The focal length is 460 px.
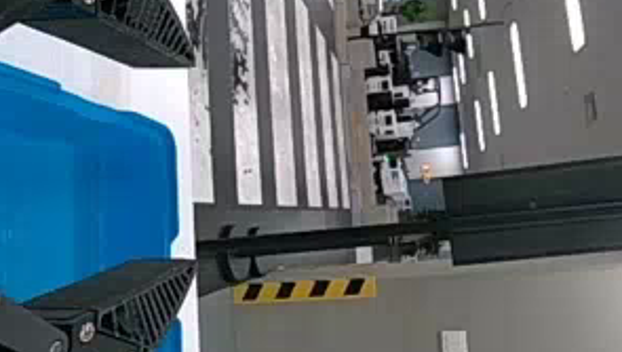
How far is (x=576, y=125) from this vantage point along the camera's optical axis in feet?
14.360

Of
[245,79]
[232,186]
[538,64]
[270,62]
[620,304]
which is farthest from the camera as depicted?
[538,64]

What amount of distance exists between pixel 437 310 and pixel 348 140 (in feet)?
16.361

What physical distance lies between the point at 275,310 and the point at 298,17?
3.031 meters

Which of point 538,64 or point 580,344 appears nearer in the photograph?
point 580,344

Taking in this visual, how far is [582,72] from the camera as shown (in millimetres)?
4073

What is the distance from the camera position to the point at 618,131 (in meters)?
3.476

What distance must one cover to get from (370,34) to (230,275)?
5.676m

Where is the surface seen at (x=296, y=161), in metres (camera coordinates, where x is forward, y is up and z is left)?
(4.088, 0.133, 0.122)

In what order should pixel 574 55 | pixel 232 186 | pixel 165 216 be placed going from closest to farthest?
1. pixel 165 216
2. pixel 232 186
3. pixel 574 55

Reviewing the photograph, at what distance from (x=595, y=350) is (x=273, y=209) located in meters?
2.173

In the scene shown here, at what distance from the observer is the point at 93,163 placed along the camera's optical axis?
0.492m

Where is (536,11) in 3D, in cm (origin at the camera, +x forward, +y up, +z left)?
(528.9, 201.2, -275.3)

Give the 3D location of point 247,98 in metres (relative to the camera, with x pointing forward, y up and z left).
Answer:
(3.063, 0.519, 0.412)

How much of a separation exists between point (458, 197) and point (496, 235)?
19.4 centimetres

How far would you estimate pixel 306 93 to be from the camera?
460.1cm

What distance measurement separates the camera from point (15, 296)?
0.407m

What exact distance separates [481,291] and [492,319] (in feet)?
0.463

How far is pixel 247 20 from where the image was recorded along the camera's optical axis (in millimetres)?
3156

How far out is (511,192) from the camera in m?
1.633

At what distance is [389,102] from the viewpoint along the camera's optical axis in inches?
301.32

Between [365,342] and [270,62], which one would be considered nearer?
[365,342]

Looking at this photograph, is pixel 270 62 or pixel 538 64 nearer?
pixel 270 62
